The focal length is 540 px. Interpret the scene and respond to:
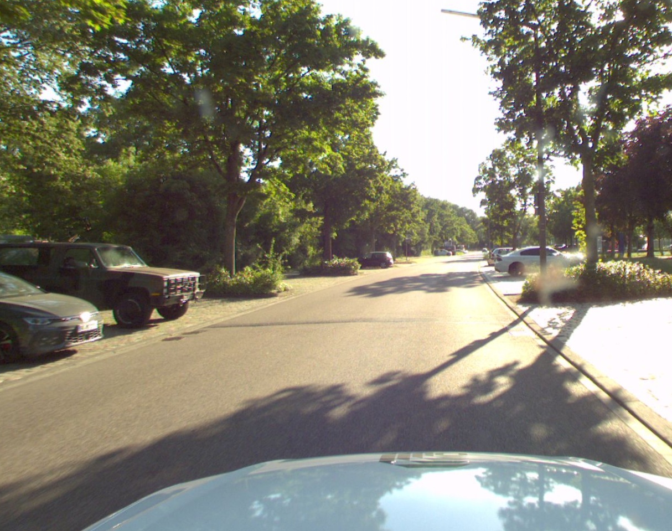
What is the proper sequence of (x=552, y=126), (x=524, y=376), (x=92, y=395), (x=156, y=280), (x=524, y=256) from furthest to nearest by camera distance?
(x=524, y=256) → (x=552, y=126) → (x=156, y=280) → (x=92, y=395) → (x=524, y=376)

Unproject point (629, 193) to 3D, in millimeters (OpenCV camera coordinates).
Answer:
(23965, -5779, 40519)

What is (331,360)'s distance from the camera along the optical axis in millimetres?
7881

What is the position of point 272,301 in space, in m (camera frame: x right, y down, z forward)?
(-2.03, 1.20, 19.14)

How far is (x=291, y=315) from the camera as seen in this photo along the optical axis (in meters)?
14.5

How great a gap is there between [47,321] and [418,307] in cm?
865

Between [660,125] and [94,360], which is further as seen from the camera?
[660,125]

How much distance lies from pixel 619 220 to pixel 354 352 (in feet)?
160

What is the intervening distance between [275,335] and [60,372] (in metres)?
3.74

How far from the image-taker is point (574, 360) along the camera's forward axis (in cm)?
696

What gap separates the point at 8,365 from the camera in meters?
9.06

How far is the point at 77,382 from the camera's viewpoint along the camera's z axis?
7680mm

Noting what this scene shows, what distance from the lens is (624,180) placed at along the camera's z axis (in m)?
39.8

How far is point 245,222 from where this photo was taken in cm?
3377

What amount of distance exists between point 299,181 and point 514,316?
23.9 m

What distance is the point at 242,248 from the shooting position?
1350 inches

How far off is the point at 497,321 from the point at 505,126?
649 cm

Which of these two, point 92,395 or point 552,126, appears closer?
point 92,395

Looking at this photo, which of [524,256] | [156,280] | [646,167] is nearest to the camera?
[156,280]

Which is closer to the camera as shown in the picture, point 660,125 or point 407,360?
point 407,360

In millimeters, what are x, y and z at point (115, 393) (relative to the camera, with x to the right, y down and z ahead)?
(-2461, 1450, 6718)

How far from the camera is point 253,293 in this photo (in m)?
20.6

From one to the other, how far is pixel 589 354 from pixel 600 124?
32.5 ft
